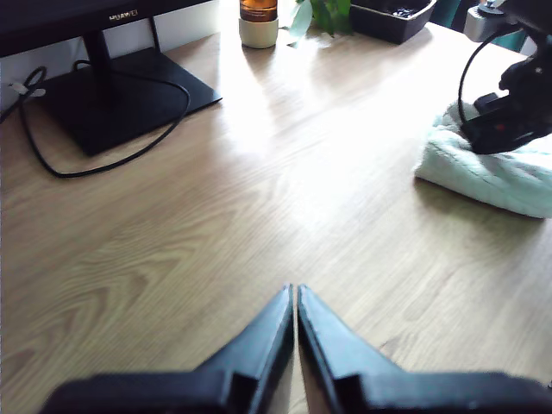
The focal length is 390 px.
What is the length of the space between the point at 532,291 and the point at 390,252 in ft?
0.381

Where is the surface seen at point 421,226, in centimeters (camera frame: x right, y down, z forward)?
(13.0, 1.4, 36.5)

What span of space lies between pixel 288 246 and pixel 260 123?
19.2 cm

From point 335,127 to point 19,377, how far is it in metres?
0.390

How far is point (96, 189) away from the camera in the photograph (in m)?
0.389

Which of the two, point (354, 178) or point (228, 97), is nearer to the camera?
point (354, 178)

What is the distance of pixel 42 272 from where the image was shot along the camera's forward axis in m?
0.320

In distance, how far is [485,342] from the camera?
0.287m

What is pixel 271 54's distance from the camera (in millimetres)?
610

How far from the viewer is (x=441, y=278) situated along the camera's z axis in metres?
0.325

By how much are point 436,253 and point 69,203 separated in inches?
13.47

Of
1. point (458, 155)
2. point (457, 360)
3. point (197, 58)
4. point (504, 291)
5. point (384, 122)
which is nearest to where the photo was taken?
point (457, 360)

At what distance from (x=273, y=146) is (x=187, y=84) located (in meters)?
0.166

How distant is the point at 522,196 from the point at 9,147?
0.530 metres

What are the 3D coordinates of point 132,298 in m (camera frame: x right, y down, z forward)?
(-0.117, 0.068, 0.307)

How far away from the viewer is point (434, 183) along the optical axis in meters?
0.410

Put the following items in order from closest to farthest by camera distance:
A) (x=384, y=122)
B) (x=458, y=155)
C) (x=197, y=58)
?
1. (x=458, y=155)
2. (x=384, y=122)
3. (x=197, y=58)

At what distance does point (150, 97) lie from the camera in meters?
0.494

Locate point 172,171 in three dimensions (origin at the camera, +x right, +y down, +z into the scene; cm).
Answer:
(-11.6, -4.3, 41.1)

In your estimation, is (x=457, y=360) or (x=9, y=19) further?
(x=9, y=19)

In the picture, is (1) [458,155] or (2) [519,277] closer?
(2) [519,277]

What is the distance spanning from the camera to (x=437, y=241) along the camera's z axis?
35.3 centimetres

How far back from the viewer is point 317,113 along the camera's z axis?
0.499 metres
